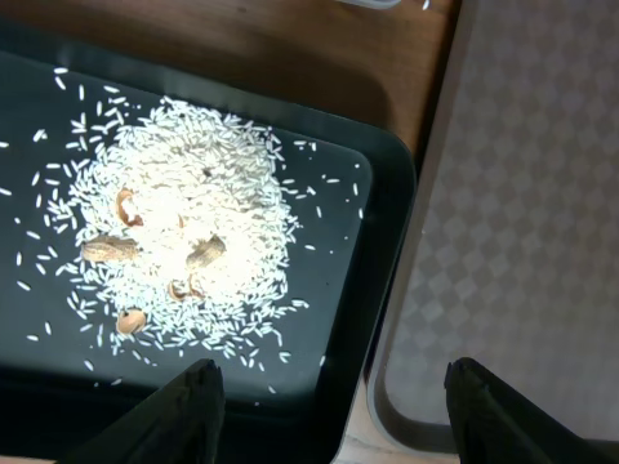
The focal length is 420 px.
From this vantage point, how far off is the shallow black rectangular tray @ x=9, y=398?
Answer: 215 millimeters
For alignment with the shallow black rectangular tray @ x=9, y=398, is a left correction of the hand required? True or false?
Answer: true
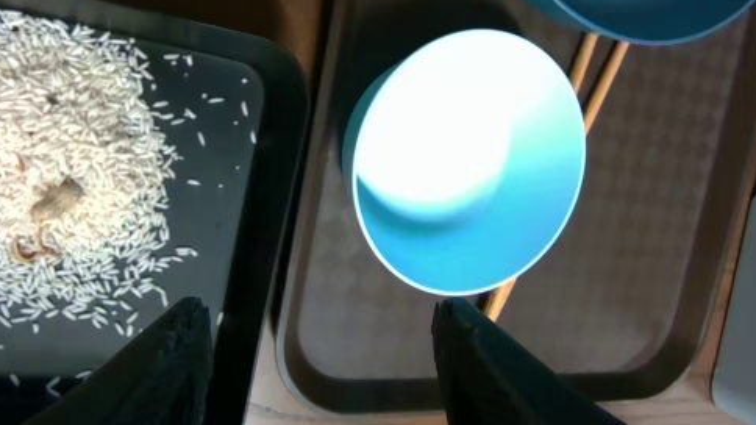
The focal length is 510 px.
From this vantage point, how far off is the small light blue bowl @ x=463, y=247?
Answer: 257 millimeters
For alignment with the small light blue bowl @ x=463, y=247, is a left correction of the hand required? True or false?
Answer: false
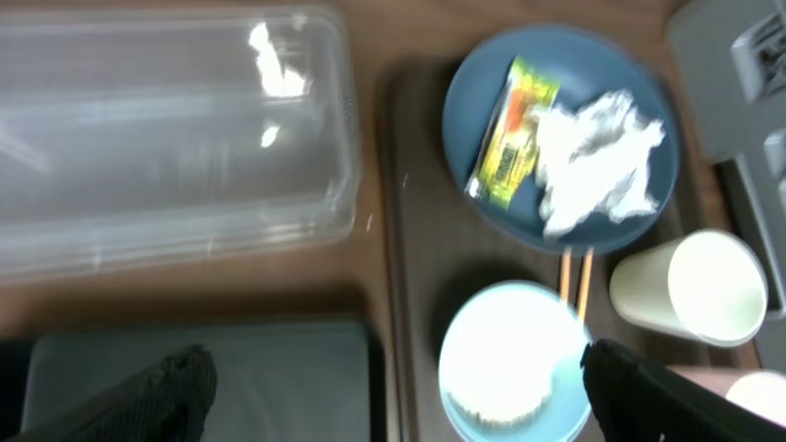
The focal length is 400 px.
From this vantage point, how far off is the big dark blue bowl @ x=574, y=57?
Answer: 357 millimeters
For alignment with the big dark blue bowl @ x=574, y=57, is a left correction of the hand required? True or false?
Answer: false
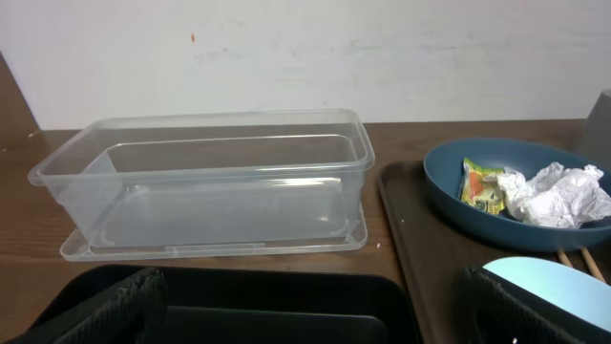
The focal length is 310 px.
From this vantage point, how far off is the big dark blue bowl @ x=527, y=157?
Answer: 404 millimeters
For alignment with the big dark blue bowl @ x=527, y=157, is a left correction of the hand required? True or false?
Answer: false
